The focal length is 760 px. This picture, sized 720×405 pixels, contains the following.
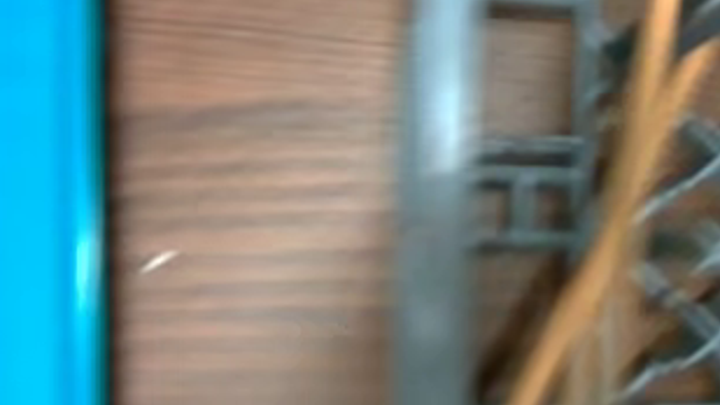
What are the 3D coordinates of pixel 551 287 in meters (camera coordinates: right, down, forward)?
(0.060, 0.027, 0.230)

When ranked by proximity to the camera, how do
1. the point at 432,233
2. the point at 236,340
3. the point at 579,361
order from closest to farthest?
the point at 432,233 → the point at 579,361 → the point at 236,340

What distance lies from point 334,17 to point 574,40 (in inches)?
2.91

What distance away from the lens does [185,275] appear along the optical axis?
243mm

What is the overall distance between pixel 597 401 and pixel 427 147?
0.407 ft

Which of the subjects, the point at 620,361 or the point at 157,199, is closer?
the point at 620,361

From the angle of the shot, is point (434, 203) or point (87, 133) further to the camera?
point (87, 133)

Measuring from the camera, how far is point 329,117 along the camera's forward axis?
0.24m

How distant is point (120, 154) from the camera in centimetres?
24.5

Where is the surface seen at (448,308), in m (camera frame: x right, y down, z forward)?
(0.016, 0.019, 0.131)

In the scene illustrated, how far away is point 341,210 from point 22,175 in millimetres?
93

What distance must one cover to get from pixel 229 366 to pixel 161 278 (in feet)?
0.11

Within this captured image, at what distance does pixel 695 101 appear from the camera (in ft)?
0.75

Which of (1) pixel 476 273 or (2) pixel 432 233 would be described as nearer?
(2) pixel 432 233

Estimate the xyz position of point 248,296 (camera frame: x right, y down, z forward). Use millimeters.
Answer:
(-33, 30, 241)

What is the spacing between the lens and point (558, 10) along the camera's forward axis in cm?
23.4

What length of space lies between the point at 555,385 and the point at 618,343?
2.4cm

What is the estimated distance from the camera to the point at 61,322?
24.1 cm

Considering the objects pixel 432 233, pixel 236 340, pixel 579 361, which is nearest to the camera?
pixel 432 233

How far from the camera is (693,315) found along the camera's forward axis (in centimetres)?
22.1

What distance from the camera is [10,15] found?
24.5 cm

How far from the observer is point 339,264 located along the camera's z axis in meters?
0.24

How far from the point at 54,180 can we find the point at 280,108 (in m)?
0.07
